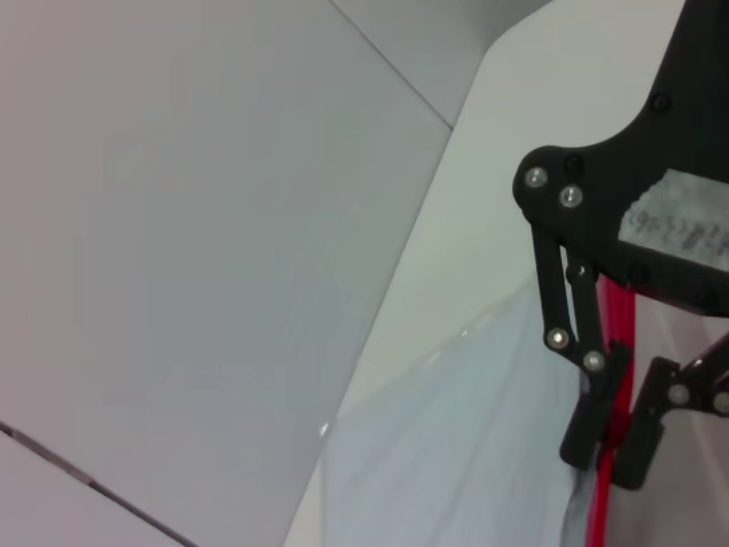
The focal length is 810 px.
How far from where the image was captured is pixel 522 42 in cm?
75.6

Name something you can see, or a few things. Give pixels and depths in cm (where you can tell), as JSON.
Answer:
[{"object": "red strip", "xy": [599, 524]}, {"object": "pale pouch", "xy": [454, 472], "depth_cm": 42.4}]

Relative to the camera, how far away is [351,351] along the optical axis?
58.9 cm

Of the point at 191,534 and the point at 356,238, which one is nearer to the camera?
the point at 191,534

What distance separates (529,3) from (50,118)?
60.3 cm

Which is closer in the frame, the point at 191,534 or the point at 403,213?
the point at 191,534

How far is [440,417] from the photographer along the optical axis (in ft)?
1.522

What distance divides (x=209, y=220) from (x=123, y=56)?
0.364 feet

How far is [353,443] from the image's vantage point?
1.718ft

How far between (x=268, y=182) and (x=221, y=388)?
0.150 m

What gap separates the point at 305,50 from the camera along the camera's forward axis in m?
0.616

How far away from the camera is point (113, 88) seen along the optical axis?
482mm

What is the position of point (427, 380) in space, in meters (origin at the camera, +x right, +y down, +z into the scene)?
(0.039, 0.066, 0.501)

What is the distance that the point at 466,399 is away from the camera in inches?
17.96

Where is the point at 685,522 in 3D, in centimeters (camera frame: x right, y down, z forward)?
(11.6, 9.0, 30.0)

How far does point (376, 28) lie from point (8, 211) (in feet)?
1.218

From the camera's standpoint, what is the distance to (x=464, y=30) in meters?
0.786
